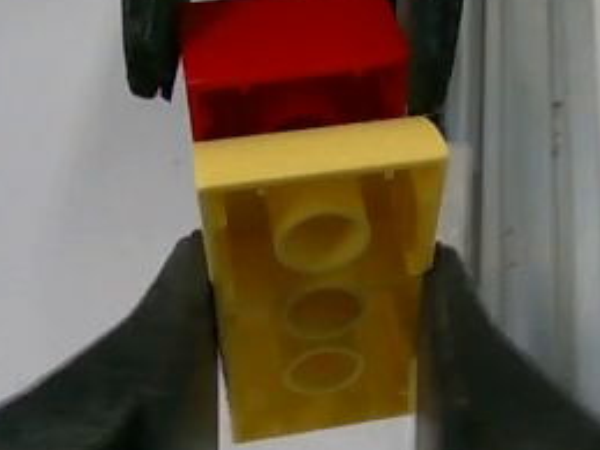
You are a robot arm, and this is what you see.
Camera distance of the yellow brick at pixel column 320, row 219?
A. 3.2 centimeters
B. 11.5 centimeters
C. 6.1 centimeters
B.
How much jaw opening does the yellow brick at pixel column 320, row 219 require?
2.8 centimeters
